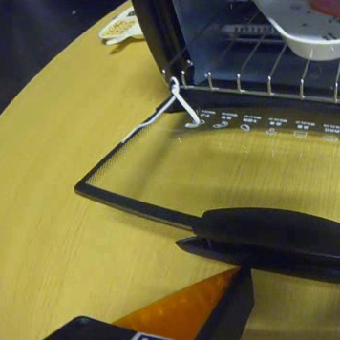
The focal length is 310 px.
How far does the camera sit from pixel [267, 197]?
Roughly 20.6 centimeters.

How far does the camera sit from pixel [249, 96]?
Roughly 23.6 centimeters.

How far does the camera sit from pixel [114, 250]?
Roughly 23.6 centimeters.

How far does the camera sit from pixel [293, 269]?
Roughly 15.3 centimeters.

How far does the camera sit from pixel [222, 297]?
Roughly 12.4 centimeters.

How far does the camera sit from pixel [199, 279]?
Roughly 19.5 centimeters.

